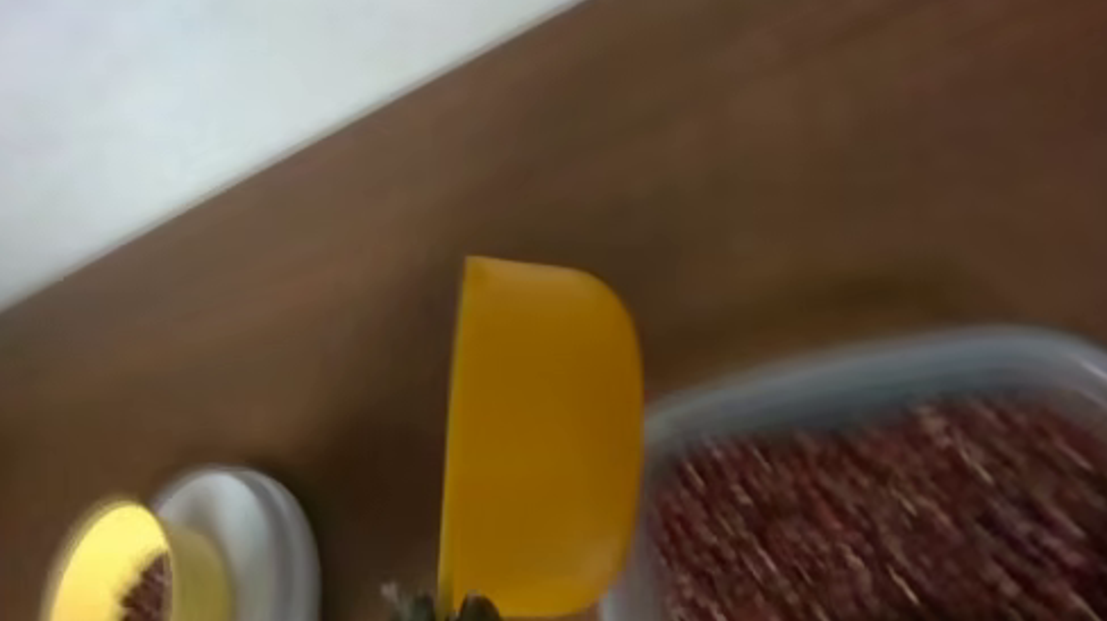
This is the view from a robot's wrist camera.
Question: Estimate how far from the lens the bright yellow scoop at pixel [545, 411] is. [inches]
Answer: About 4.4 inches.

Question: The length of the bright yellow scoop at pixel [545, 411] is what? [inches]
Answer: close to 2.3 inches

